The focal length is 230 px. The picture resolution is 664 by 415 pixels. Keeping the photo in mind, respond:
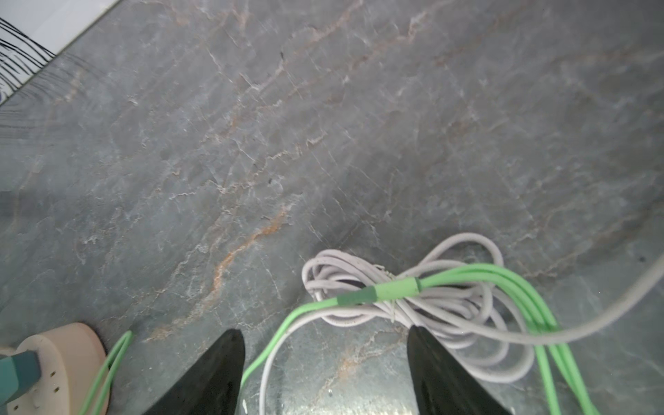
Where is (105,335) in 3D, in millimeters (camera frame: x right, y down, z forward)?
(-209, 116, 221)

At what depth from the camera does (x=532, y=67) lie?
12.6 cm

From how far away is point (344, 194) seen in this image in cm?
15.5

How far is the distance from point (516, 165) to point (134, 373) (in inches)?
12.80

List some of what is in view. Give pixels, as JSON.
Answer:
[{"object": "coiled white cable", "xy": [434, 317]}]

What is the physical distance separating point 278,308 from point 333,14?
0.660 feet

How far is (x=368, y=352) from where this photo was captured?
14.3 cm

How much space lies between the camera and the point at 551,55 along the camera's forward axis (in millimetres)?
124

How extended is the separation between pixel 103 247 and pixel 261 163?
0.19 m

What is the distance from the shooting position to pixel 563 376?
0.353 ft

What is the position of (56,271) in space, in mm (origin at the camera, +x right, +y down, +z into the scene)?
(-295, 68, 254)

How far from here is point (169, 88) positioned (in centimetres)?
21.7

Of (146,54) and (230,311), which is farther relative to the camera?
(146,54)

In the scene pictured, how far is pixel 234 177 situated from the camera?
185 millimetres

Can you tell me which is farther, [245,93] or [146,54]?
[146,54]

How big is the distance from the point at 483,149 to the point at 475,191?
0.02m

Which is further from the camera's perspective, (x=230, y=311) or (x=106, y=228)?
(x=106, y=228)

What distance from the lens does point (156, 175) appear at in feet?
0.70
